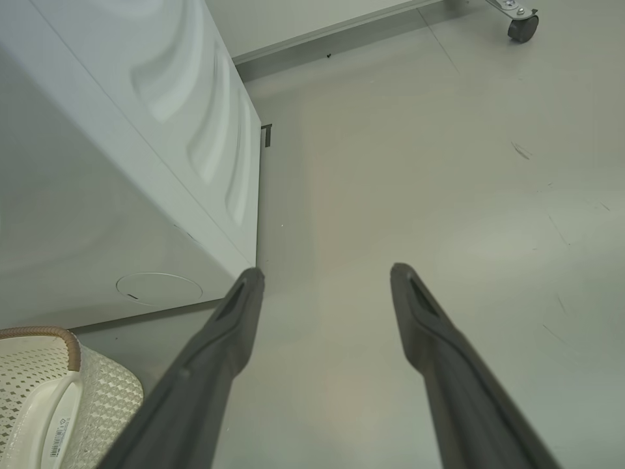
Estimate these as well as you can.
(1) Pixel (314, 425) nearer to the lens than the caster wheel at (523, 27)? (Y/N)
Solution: Y
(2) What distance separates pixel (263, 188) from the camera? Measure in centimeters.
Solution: I'd estimate 63.9 cm.
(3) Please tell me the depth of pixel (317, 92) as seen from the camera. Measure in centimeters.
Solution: Somewhere near 78.0 cm.
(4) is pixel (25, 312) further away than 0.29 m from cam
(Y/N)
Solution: Y
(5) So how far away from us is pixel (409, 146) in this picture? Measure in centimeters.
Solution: Roughly 60.0 cm.
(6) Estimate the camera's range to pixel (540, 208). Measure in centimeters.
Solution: 46.1 cm, roughly.
